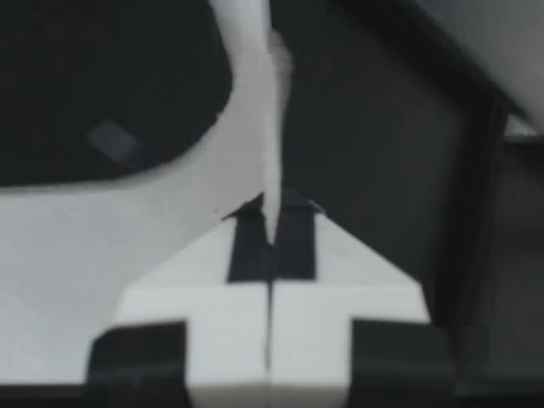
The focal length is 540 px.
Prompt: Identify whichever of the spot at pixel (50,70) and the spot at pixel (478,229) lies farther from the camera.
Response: The spot at pixel (478,229) is the more distant one.

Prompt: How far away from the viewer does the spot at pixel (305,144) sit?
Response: About 37.6 centimeters from the camera.

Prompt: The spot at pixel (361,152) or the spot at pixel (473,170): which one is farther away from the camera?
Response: It's the spot at pixel (473,170).

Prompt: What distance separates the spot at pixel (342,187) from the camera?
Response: Maybe 38.2 centimeters.

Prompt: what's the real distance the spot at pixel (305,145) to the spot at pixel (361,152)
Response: Somewhere around 5.1 centimeters.

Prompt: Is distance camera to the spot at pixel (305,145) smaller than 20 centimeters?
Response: no

